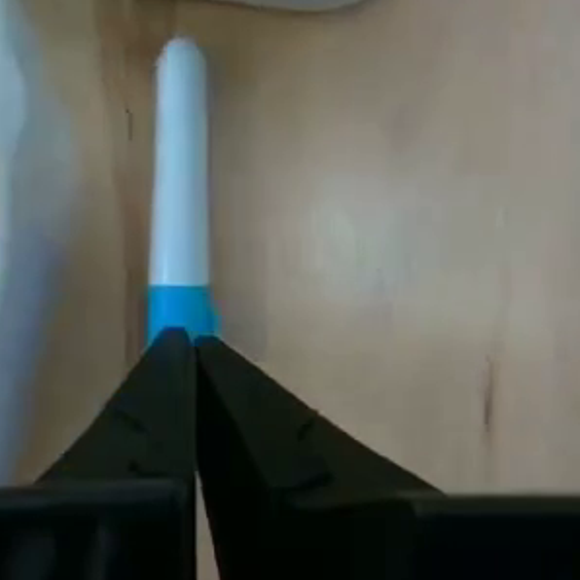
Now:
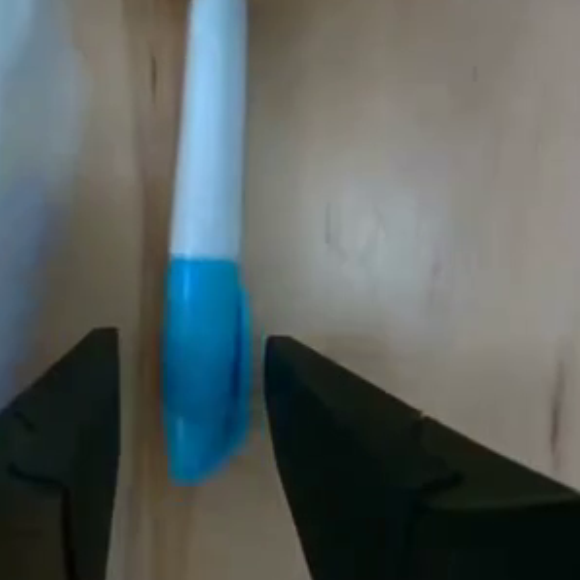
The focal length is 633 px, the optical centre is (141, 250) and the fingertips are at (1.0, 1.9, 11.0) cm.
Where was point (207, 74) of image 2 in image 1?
[175, 130]
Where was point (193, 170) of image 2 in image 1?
[167, 212]
